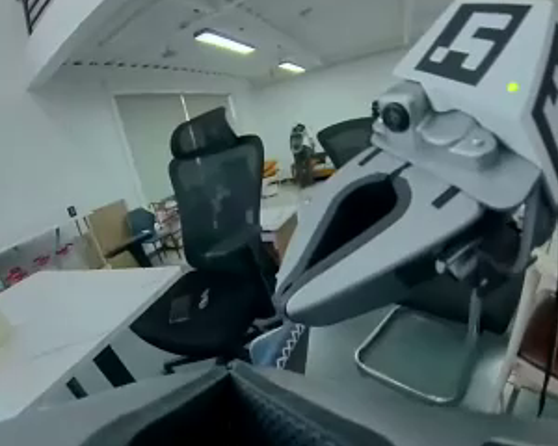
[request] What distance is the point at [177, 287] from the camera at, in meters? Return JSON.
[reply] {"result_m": 1.22}
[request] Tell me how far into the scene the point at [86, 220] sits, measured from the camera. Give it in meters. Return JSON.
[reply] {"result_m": 2.88}
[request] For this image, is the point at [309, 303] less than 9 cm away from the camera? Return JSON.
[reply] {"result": false}
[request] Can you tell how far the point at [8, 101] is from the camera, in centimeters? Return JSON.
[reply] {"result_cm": 212}
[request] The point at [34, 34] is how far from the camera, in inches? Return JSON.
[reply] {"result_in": 82}
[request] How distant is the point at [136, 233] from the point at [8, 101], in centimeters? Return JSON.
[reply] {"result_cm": 233}
